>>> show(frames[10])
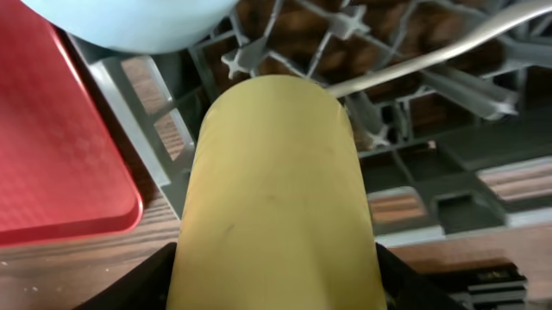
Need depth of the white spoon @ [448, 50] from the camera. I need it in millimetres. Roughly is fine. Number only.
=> 147
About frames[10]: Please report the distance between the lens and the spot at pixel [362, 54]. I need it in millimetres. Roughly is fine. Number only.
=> 194
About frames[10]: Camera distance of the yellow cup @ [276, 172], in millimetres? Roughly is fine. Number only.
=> 80
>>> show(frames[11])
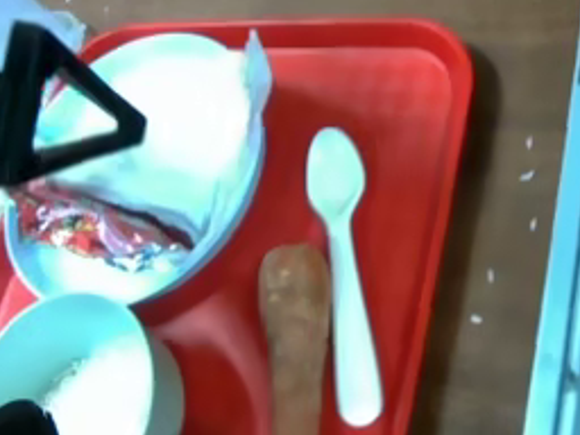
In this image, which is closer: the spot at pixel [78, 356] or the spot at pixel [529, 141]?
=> spot at pixel [529, 141]
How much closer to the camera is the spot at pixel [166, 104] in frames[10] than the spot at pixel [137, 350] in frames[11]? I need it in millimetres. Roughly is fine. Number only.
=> 245
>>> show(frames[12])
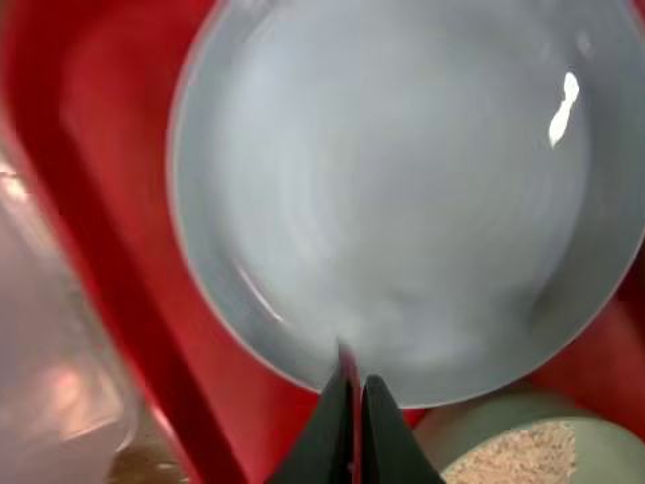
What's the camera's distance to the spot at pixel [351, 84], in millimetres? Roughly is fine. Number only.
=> 160
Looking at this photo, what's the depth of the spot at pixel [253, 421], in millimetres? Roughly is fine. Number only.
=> 202
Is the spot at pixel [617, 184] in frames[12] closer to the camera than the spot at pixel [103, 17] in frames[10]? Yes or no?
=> no
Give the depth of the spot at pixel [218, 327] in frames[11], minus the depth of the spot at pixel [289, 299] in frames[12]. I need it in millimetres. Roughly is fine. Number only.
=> 232
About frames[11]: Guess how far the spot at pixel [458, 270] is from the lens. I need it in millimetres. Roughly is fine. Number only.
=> 363
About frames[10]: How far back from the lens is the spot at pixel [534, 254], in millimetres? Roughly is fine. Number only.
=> 267
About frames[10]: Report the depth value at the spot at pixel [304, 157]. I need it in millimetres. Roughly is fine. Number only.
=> 84
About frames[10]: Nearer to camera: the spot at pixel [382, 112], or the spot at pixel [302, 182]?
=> spot at pixel [302, 182]
